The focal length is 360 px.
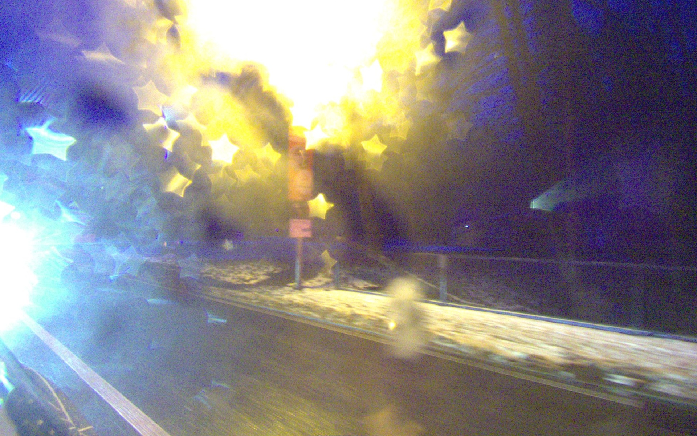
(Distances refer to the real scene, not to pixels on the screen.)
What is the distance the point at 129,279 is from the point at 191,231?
36.8 m

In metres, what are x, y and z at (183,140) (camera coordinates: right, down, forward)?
(-31.61, -14.71, 71.96)

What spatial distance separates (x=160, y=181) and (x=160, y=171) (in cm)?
327

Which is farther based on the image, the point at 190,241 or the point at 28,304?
the point at 190,241

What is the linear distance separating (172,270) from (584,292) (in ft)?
44.5

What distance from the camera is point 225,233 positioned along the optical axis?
44.2m

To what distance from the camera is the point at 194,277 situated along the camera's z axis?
1097cm

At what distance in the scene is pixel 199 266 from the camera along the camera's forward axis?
12.9 meters

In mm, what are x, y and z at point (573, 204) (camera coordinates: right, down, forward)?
(7174, -367, 11275)

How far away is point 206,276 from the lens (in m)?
11.1

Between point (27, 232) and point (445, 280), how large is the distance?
1777 inches

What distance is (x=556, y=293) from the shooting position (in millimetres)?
12925

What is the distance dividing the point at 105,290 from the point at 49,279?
4.05 meters

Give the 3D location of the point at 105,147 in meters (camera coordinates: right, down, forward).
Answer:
(-25.87, -7.30, 39.35)

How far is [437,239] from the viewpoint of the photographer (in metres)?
42.7

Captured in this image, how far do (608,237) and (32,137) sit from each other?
59355 millimetres

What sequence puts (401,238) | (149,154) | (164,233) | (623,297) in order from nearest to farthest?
1. (623,297)
2. (401,238)
3. (164,233)
4. (149,154)

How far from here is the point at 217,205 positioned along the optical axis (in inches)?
1860

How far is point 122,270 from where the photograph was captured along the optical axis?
13061 millimetres

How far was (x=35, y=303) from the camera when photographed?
288 inches

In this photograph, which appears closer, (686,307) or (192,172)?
(686,307)

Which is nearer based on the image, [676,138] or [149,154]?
[676,138]

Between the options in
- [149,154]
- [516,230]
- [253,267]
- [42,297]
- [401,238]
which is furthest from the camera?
[149,154]
